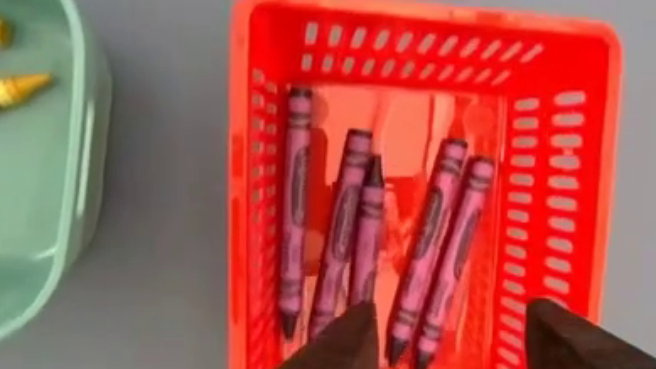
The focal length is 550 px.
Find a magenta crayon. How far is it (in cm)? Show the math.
Position in the image: (454, 147)
Endpoints: (392, 365), (456, 140)
Apparent size = √((456 - 392)² + (365 - 140)²) = 234 px
Real size ≈ 9.1 cm
Distance = focal length × real size / apparent size = 550 × 9.1 / 234 = 21.4 cm
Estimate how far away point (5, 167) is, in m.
0.181
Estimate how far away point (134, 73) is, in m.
0.188
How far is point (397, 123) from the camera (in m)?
0.208
